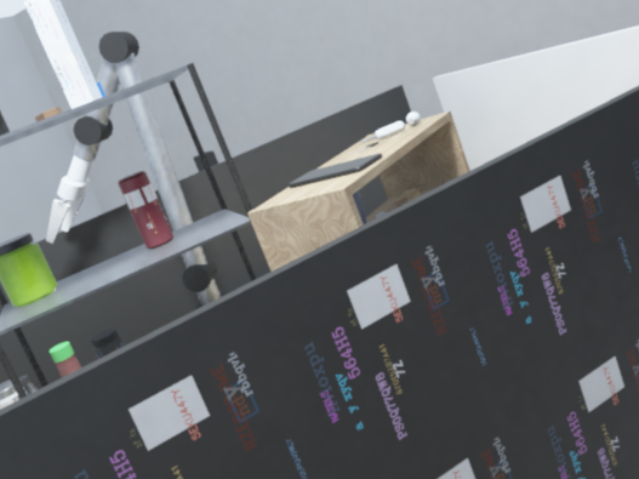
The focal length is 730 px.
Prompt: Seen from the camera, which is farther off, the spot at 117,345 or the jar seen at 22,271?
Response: The spot at 117,345.

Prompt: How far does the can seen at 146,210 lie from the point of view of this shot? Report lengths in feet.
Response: 4.2 feet.

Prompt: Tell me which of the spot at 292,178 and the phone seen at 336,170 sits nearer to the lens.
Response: The phone seen at 336,170.

